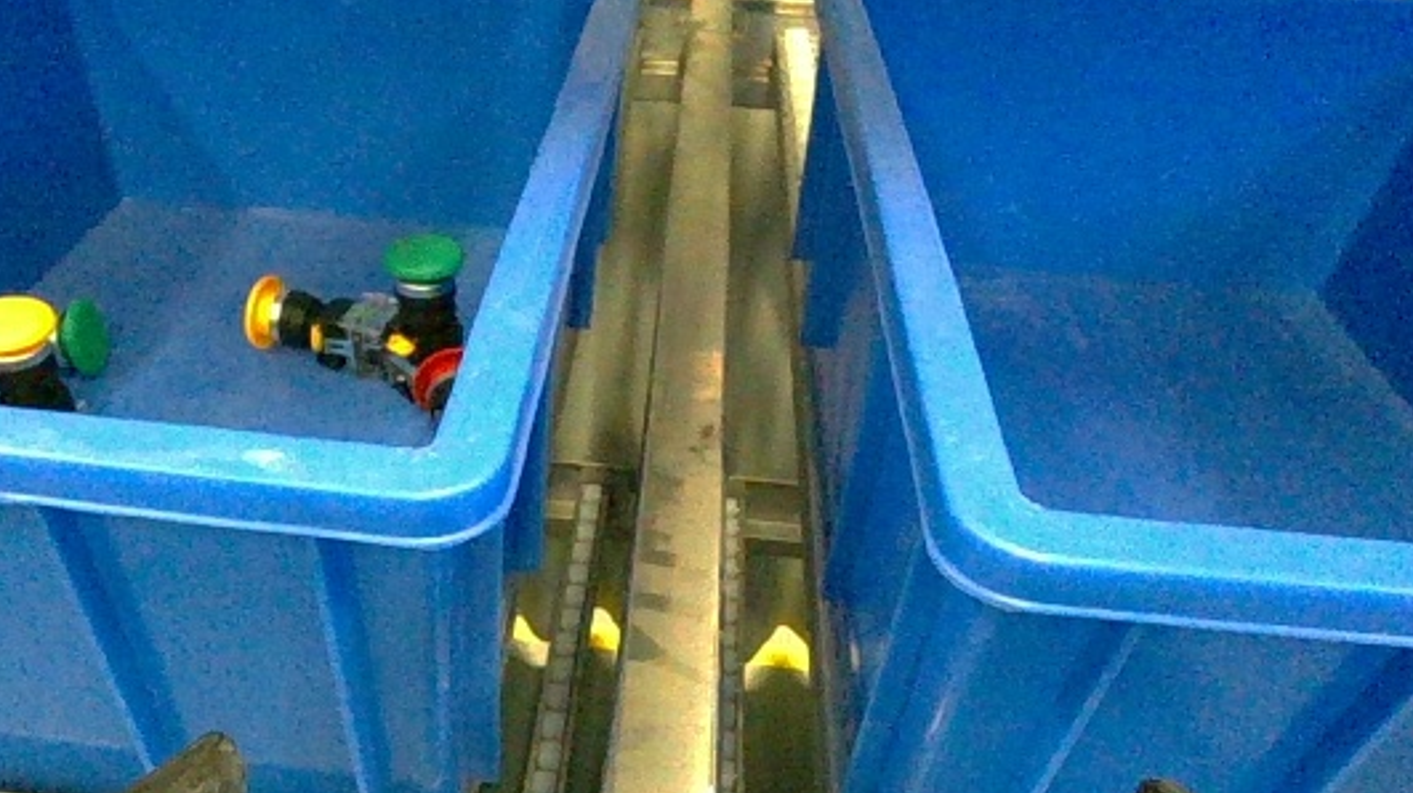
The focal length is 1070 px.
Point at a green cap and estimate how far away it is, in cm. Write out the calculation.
Position in the image: (89, 339)
Edges: (83, 299), (83, 376)
Span in pixels = 376 - 299 = 77 px
Physical span ≈ 4.0 cm
Depth = focal length × physical span / span in pixels = 1070 × 4.0 / 77 = 55.6 cm
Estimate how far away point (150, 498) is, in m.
0.229
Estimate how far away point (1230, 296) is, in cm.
64.2
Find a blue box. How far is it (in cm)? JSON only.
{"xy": [530, 328], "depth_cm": 27.4}
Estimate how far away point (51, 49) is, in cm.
60.4
